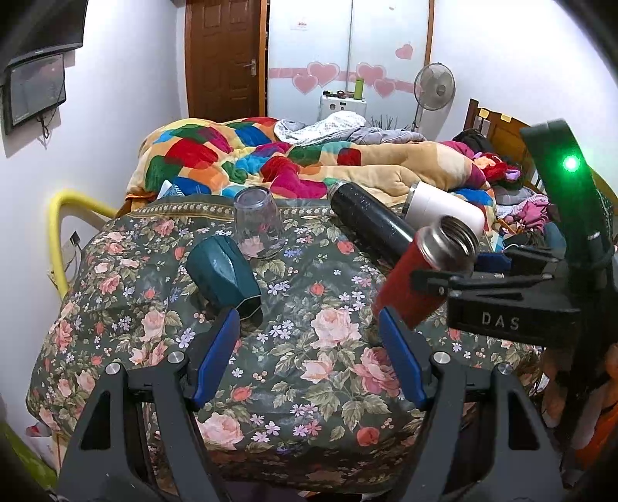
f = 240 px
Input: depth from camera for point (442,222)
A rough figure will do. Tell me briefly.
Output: From where the picture was taken, point (442,222) is about 17 centimeters away.
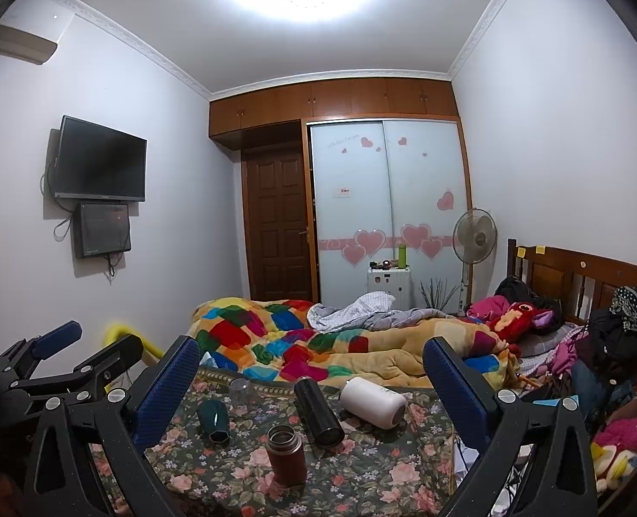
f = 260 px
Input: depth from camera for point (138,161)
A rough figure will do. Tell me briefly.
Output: From where the picture was taken, point (138,161) is about 133 centimeters away.
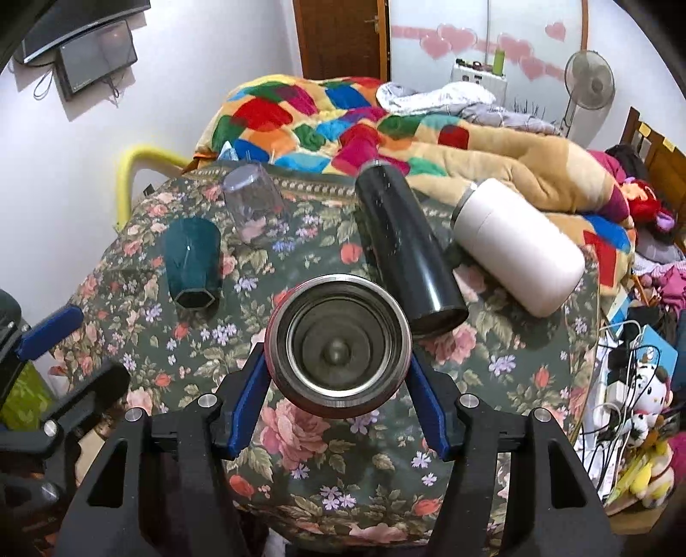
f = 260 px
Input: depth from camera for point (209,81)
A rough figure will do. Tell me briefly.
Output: From where the picture was taken, point (209,81) is about 119 centimeters away.
